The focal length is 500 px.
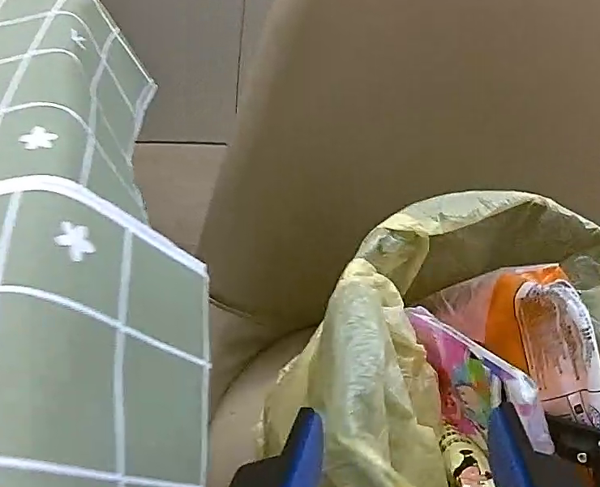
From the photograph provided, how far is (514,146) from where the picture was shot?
315mm

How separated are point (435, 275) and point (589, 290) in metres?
0.089

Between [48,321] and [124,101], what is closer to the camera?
[48,321]

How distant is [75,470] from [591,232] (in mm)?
279

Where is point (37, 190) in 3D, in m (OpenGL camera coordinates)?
(-0.092, 0.020, -0.155)

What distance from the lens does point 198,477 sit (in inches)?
6.71

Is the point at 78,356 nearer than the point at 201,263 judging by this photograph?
Yes

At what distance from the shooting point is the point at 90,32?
262 mm

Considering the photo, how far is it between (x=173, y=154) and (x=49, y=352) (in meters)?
1.260

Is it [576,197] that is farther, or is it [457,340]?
[576,197]

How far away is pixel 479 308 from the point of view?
9.25 inches

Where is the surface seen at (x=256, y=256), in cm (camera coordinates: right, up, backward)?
(-3.5, -1.0, -40.4)

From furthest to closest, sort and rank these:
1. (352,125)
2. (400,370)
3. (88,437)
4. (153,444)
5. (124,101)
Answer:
(352,125)
(124,101)
(400,370)
(153,444)
(88,437)

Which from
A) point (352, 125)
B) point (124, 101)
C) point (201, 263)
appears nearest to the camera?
point (201, 263)

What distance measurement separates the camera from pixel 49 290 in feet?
0.453

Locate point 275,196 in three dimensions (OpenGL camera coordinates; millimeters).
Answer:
(-19, 35, -370)

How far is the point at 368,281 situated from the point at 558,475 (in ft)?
0.451

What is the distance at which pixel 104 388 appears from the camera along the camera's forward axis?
14.1cm

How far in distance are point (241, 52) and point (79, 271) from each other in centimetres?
107.2

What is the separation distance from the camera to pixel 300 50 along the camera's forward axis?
1.025 feet

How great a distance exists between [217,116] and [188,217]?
281mm

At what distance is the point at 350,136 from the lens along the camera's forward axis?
337mm

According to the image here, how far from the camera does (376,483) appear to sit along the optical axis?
0.151 metres
